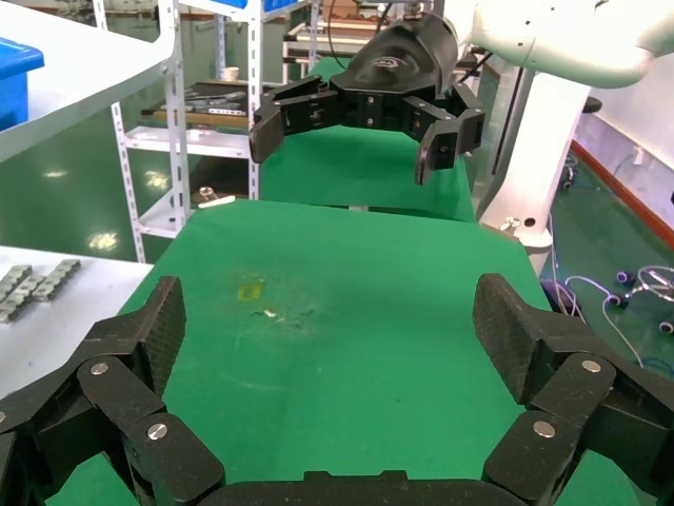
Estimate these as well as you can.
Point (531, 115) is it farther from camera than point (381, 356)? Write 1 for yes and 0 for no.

1

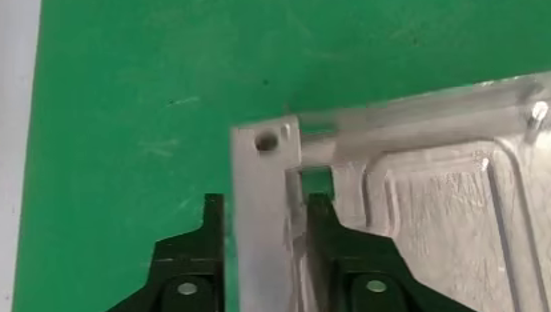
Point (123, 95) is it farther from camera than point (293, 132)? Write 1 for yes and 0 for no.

1

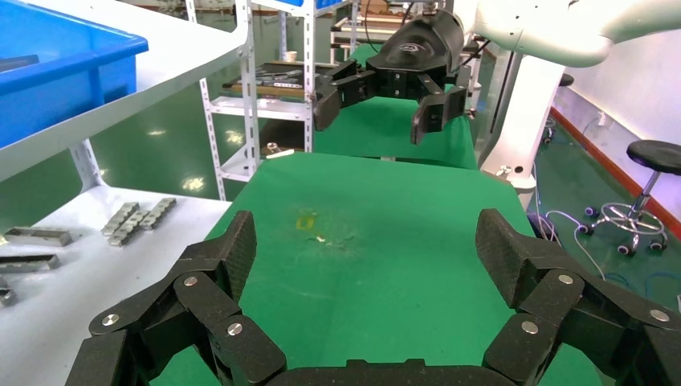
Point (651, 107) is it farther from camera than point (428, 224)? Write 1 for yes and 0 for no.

1

